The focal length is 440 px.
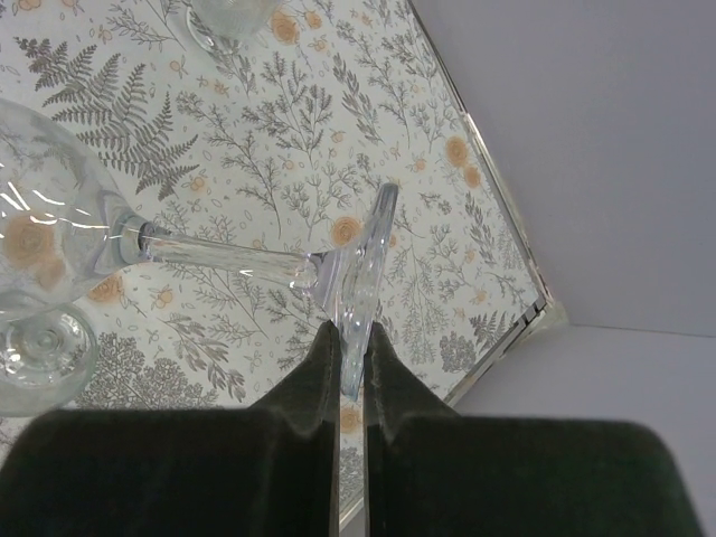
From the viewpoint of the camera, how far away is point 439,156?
0.56 m

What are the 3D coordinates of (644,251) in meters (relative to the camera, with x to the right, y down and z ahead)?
(0.349, -0.027, 0.529)

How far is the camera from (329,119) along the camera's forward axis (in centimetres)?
47.7

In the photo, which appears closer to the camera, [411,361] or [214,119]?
[214,119]

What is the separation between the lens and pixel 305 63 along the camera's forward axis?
463 mm

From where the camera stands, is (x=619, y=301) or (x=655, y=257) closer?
(x=655, y=257)

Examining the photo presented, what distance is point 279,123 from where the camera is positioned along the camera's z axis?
44.7 cm

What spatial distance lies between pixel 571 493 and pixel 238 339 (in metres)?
0.42

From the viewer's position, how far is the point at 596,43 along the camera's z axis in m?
0.44

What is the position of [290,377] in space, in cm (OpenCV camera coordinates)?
(-1.5, 2.2, 9.4)

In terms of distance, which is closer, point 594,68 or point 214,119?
point 214,119

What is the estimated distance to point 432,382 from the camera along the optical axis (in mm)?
546

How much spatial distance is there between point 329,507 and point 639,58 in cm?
51.3

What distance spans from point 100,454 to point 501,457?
30 mm

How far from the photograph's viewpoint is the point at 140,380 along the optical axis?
0.38m

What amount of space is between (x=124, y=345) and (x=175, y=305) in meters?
0.05

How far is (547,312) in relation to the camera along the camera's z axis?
2.209 ft
